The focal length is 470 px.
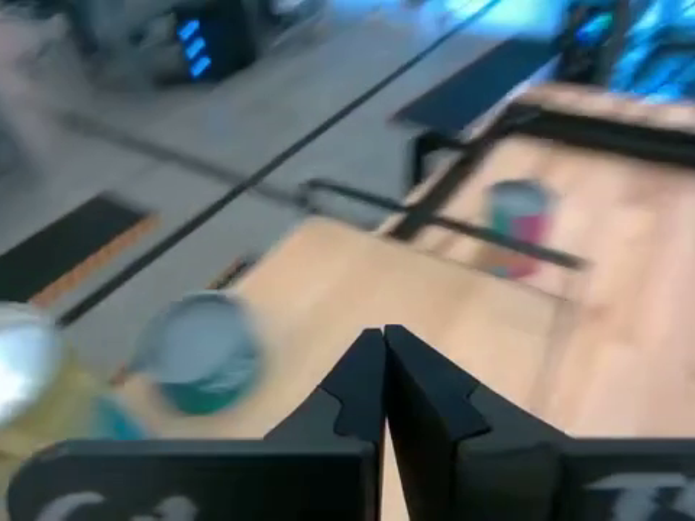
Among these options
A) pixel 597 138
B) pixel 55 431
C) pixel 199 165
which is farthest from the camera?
pixel 199 165

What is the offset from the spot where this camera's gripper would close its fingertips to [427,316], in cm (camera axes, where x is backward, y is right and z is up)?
(-17.6, 4.1, -1.4)

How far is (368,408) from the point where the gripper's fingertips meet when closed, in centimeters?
4.3

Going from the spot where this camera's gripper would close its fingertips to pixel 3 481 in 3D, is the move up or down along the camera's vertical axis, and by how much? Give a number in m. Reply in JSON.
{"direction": "down", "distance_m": 0.058}

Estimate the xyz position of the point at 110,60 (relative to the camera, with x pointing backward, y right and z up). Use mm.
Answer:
(-3230, -1652, 1399)

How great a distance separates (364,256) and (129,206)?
2.110m

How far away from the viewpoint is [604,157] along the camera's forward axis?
65.3cm

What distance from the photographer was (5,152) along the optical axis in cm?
259.3

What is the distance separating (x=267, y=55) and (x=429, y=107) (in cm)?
154.0

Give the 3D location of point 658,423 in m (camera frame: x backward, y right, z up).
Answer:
(-0.370, 0.245, -0.129)

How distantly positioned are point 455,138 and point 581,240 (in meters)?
0.219

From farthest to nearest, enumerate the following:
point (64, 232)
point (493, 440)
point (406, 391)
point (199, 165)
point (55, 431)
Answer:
point (199, 165) → point (64, 232) → point (55, 431) → point (406, 391) → point (493, 440)

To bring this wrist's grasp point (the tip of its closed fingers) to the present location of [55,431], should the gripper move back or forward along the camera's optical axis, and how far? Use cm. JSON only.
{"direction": "forward", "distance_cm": 5.9}

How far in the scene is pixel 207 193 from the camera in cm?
218.2

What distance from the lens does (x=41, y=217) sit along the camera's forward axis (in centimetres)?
215.5

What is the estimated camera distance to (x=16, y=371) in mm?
162

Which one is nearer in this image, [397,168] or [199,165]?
[397,168]

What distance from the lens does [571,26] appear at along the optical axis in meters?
2.273

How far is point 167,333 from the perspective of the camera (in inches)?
10.26

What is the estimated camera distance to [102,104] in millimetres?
3131

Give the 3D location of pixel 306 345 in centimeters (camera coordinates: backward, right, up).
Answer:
(-27.8, -2.5, -5.0)

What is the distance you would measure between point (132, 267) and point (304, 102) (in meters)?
1.517

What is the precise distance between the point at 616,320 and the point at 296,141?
2206mm

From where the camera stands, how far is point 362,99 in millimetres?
2785

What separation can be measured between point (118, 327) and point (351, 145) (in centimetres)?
139.7

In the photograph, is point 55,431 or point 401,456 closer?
point 401,456

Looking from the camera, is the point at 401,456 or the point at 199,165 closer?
the point at 401,456
